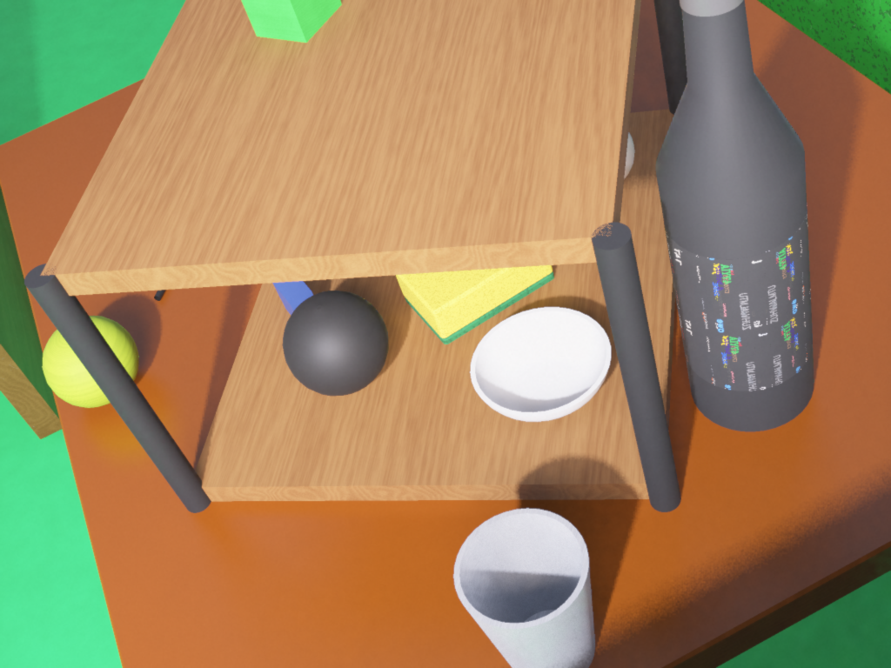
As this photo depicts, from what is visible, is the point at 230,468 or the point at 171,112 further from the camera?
the point at 230,468

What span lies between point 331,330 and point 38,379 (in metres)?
1.237

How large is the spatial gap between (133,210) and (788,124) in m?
0.357

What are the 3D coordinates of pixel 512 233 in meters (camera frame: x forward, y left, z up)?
(0.573, -0.033, 0.049)

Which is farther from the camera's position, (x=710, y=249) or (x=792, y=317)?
(x=792, y=317)

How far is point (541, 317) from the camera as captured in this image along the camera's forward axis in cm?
78.2

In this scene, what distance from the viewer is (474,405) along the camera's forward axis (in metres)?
0.774

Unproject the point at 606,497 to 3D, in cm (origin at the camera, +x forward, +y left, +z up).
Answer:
(71.8, -9.8, -9.9)

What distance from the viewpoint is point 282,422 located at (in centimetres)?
80.7

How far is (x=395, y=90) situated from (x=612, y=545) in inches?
11.57

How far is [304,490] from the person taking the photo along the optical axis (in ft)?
2.523

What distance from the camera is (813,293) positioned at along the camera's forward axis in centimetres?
78.8

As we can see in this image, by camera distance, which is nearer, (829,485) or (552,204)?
(552,204)

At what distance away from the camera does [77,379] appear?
844 mm

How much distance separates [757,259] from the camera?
0.621 meters

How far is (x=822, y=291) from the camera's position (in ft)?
2.583

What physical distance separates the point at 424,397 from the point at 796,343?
24.5 cm

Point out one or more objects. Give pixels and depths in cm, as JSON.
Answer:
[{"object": "bowl", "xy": [541, 364], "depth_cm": 77.9}]
